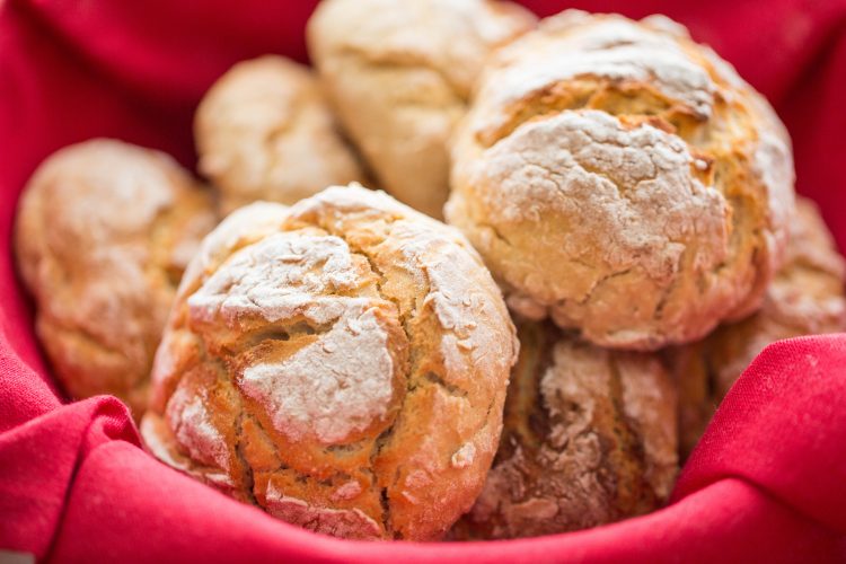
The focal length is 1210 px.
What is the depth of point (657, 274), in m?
0.342
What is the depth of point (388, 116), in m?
0.397
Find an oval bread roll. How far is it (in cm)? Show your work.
Location: (271, 134)
Edge pixels: (208, 94), (359, 179)
Span in pixels = sqrt((359 - 208)^2 + (179 - 94)^2) = 173 px
Physical span ≈ 6.0 cm
Distance from the camera = focal length * physical span / span in pixels = 1210 * 6.0 / 173 = 42.0 cm
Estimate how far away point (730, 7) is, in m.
0.446
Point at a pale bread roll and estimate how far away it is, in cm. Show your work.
Location: (107, 261)
Edge pixels: (94, 394), (119, 141)
Span in pixels = sqrt((119 - 94)^2 + (394 - 141)^2) = 254 px
Physical span ≈ 8.5 cm
Distance from the camera = focal length * physical span / span in pixels = 1210 * 8.5 / 254 = 40.5 cm
